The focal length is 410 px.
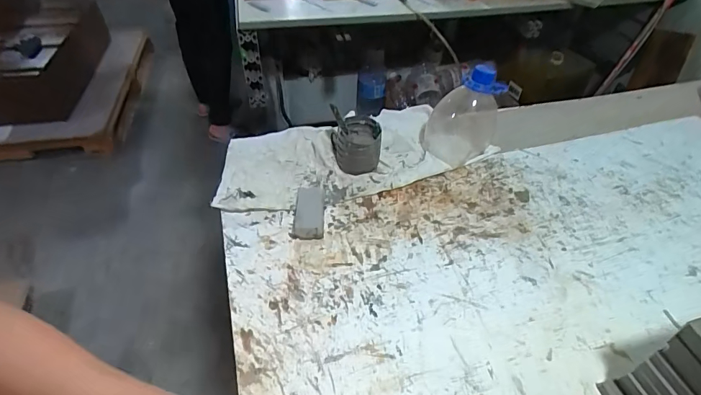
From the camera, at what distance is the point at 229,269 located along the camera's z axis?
18.67 inches

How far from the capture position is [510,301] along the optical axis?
0.454 meters

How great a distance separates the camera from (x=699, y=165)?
2.033 feet

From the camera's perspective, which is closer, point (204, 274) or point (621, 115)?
point (621, 115)

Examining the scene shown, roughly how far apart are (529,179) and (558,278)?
0.559 feet

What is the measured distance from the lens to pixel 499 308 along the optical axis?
448mm

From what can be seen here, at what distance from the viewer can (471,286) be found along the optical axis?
1.526ft

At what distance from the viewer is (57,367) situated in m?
0.271

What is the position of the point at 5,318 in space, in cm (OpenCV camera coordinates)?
(-23.8, 8.3, 28.0)

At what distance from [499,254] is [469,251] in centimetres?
3.6

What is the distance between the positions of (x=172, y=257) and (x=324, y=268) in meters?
1.671

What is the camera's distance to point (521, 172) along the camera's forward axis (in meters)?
0.608

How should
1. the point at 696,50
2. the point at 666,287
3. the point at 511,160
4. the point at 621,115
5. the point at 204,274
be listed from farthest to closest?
1. the point at 204,274
2. the point at 696,50
3. the point at 621,115
4. the point at 511,160
5. the point at 666,287

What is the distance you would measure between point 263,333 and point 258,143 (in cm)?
33.5

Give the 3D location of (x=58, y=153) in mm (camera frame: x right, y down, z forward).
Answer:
(-1628, -243, 2265)

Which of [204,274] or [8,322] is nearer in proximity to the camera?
[8,322]

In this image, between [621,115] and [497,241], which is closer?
[497,241]

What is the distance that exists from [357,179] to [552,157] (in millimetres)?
314

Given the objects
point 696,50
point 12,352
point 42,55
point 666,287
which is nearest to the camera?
point 12,352

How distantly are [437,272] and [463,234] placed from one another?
7.2 cm

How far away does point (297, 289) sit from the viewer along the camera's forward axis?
1.499ft

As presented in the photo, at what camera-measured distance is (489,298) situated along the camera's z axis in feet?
1.495

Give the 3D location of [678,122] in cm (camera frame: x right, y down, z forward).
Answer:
(53.9, -12.4, 66.8)
